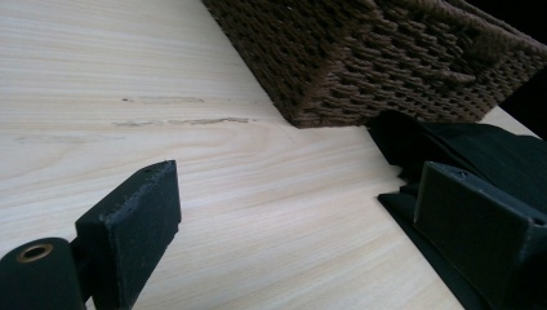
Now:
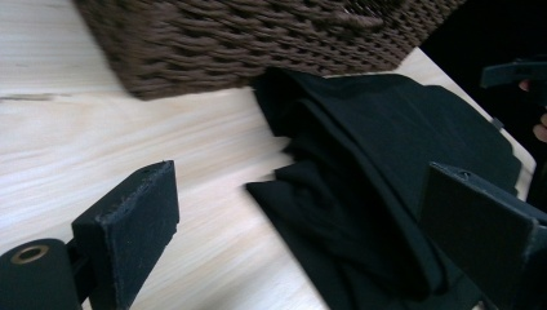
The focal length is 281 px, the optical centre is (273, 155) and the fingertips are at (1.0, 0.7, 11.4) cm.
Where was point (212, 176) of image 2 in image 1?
[353, 186]
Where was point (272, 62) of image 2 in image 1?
[387, 107]
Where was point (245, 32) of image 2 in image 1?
[377, 83]
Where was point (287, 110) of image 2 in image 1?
[409, 141]
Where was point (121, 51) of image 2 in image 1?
[293, 92]
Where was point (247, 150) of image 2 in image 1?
[373, 171]
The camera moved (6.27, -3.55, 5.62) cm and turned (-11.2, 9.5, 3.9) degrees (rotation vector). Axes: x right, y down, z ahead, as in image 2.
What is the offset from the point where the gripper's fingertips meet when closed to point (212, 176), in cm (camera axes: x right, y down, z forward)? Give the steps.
In image 1: (353, 186)
Lens distortion: small
Without the rotation = (353, 186) rotated by (11.2, -9.5, -3.9) degrees = (304, 127)
Parallax in x = 304 - 212 = 92 px
Pixels from centre = 304 - 273 = 31 px
Depth = (focal length * move right - pixels from centre * move ahead) / parallax = (281 * 6.27 - 31 * 5.62) / 92 = (1761.87 - 174.22) / 92 = 1587.65 / 92 = 17.3 cm
Right of the camera = (x - centre x) * depth / focal length = (212 - 273) * 17.3 / 281 = -3.8 cm
Down from the camera = (y - centre y) * depth / focal length = (176 - 155) * 17.3 / 281 = 1.3 cm
From the fingertips = (right, down, depth) - fingertips = (-3.8, 1.3, 17.3) - (1.0, 0.7, 11.4) = (-4.8, 0.6, 5.9) cm
If I closed now, would that point be between the fingertips? no
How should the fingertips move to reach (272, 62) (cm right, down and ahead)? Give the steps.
In image 1: (387, 107)
Lens distortion: small
Without the rotation = (387, 107) rotated by (11.2, -9.5, -3.9) degrees = (335, 45)
Parallax in x = 335 - 272 = 63 px
Pixels from centre = 335 - 273 = 62 px
Depth = (focal length * move right - pixels from centre * move ahead) / parallax = (281 * 6.27 - 62 * 5.62) / 63 = (1761.87 - 348.44) / 63 = 1413.43 / 63 = 22.4 cm
Right of the camera = (x - centre x) * depth / focal length = (272 - 273) * 22.4 / 281 = -0.1 cm
Down from the camera = (y - centre y) * depth / focal length = (62 - 155) * 22.4 / 281 = -7.4 cm
From the fingertips = (right, down, depth) - fingertips = (-0.1, -7.4, 22.4) - (1.0, 0.7, 11.4) = (-1.1, -8.1, 11.0) cm
If I closed now, would that point be between the fingertips? no
